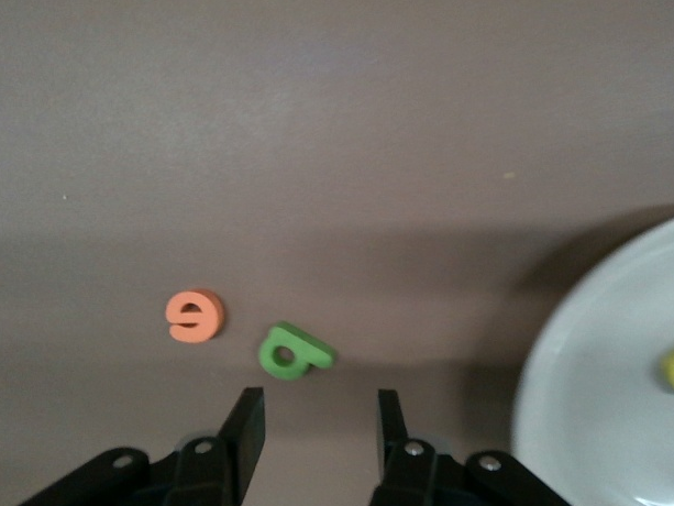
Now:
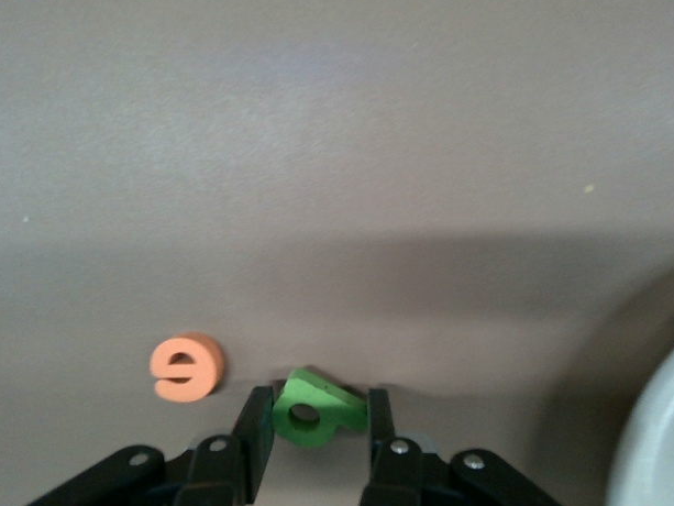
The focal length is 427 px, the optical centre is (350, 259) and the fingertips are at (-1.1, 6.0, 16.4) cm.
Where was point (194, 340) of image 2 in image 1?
[200, 294]
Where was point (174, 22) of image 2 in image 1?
[182, 39]
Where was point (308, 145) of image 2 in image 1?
[290, 139]
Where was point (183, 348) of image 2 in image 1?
[192, 300]
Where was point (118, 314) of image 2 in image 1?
[139, 273]
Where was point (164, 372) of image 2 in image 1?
[177, 318]
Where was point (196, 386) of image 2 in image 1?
[202, 331]
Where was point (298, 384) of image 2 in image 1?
[281, 331]
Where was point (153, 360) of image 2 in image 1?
[168, 309]
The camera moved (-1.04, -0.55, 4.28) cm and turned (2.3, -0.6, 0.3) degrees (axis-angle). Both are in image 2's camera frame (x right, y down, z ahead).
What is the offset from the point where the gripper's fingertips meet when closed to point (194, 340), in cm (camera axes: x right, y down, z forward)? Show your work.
Same point in image 1: (200, 294)
Lens distortion: small
Corrected for the turn = (200, 294) rotated by (-2.3, 0.6, -0.3) degrees = (205, 312)
Parallax in y = 312 - 340 = -28 px
Pixels from centre = 312 - 259 = 53 px
Depth = (focal length * move down - pixels from centre * move ahead) / parallax = (427 * (-0.55) - 53 * 4.28) / (-28) = (-234.85 - 226.84) / (-28) = -461.69 / (-28) = 16.5 cm
Right of the camera = (x - centre x) * depth / focal length = (194 - 350) * 16.5 / 427 = -6.0 cm
Down from the camera = (y - centre y) * depth / focal length = (340 - 259) * 16.5 / 427 = 3.1 cm
From the fingertips = (right, down, depth) - fingertips = (-6.0, 3.1, 16.5) - (-1.1, 6.0, 16.4) = (-4.9, -2.9, 0.1) cm
Between the fingers? no
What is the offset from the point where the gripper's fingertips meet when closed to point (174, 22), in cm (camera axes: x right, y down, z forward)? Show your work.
Same point in image 1: (182, 39)
Lens distortion: small
Corrected for the turn = (182, 39) rotated by (-2.3, 0.6, -0.3) degrees = (189, 62)
Parallax in y = 62 - 22 = 40 px
Pixels from centre = 62 - 259 = -197 px
Depth = (focal length * move down - pixels from centre * move ahead) / parallax = (427 * (-0.55) - (-197) * 4.28) / 40 = (-234.85 - (-843.16)) / 40 = 608.31 / 40 = 15.2 cm
Right of the camera = (x - centre x) * depth / focal length = (174 - 350) * 15.2 / 427 = -6.3 cm
Down from the camera = (y - centre y) * depth / focal length = (22 - 259) * 15.2 / 427 = -8.4 cm
From the fingertips = (right, down, depth) - fingertips = (-6.3, -8.4, 15.2) - (-1.1, 6.0, 16.4) = (-5.2, -14.4, -1.2) cm
Between the fingers? no
